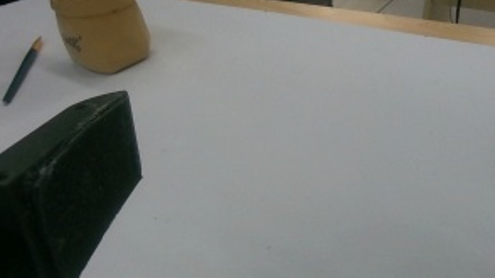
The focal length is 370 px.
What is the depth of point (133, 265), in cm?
18.1
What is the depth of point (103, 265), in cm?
18.2
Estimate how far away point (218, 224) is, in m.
0.198
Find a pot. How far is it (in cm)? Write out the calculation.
Position in the image: (101, 21)
Endpoints: (60, 36), (138, 8)
Span in pixels = √((138 − 60)² + (36 − 8)²) = 83 px
Actual span ≈ 7.5 cm
Depth = focal length × actual span ÷ span in pixels = 370 × 7.5 ÷ 83 = 33.4 cm
